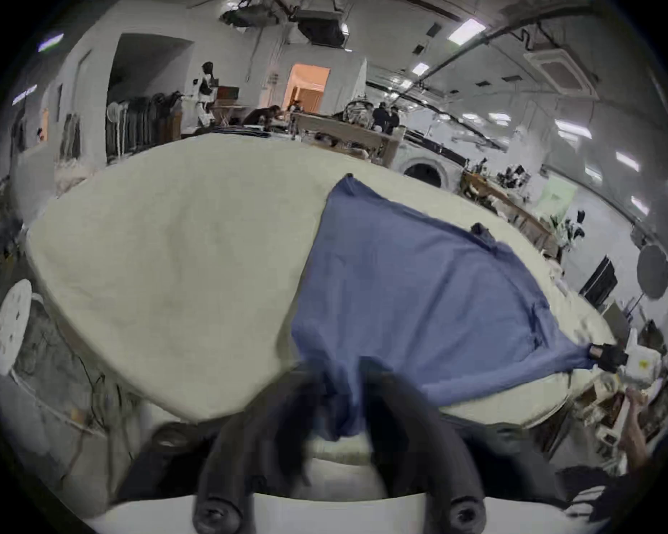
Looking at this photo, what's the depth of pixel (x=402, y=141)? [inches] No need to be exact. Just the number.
52
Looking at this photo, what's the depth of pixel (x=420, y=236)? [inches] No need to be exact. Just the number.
15
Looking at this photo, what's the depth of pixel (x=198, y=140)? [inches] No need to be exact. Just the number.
23
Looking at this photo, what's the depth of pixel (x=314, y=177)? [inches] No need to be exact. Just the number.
20
